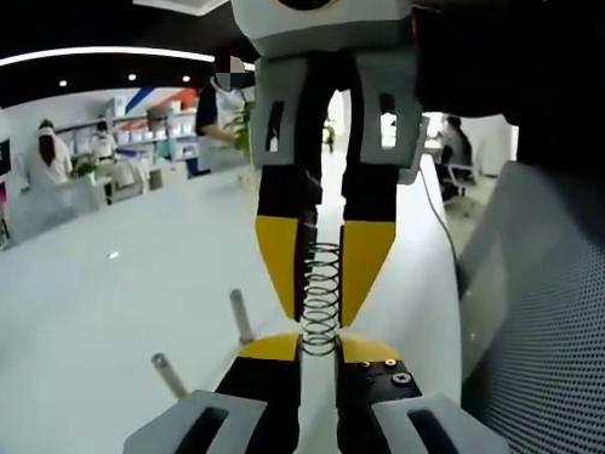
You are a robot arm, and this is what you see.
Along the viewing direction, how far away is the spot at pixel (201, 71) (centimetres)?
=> 418.9 cm
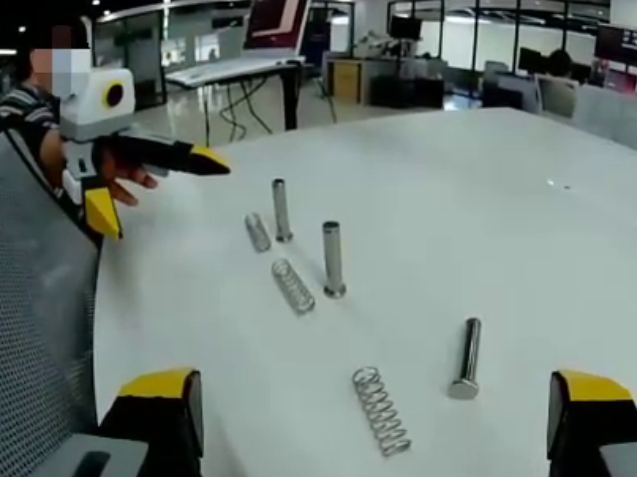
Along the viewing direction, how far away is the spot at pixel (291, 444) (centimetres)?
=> 14.9 cm
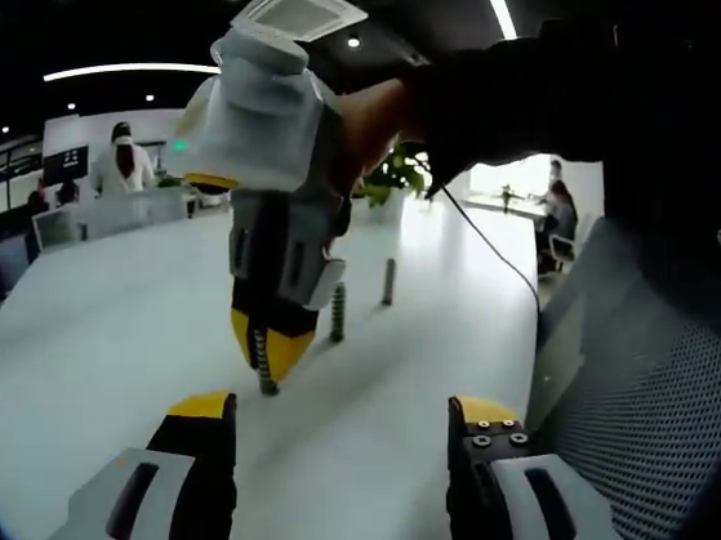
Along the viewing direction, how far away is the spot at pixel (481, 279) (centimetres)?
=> 45.3 cm
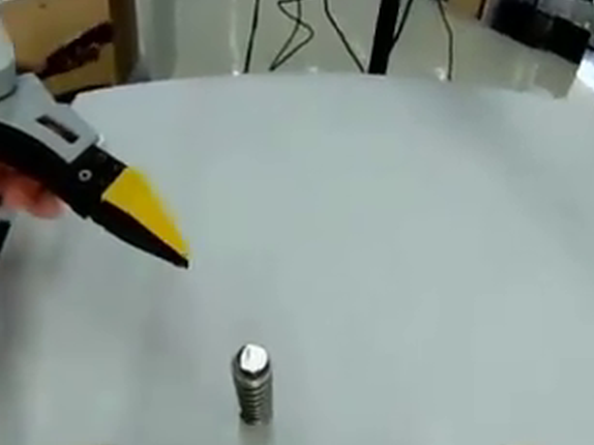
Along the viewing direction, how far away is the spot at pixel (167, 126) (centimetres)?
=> 37.4 cm
